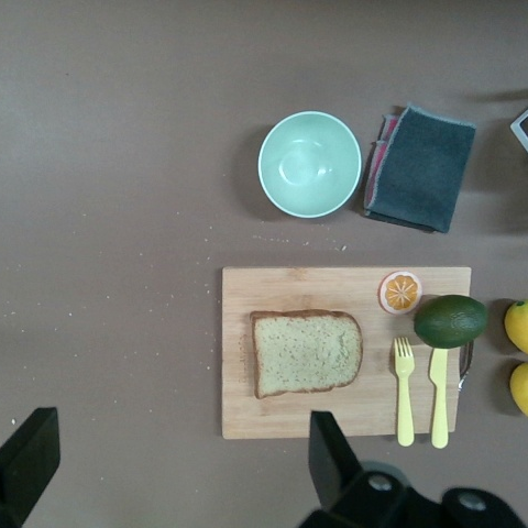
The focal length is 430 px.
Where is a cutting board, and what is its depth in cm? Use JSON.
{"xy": [363, 407], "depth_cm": 58.3}
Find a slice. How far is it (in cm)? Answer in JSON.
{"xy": [307, 351], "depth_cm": 54.7}
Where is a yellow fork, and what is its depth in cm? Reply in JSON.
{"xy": [403, 349], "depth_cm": 56.3}
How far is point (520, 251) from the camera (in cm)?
57.0
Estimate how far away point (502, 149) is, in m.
0.548
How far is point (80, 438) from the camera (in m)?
0.589
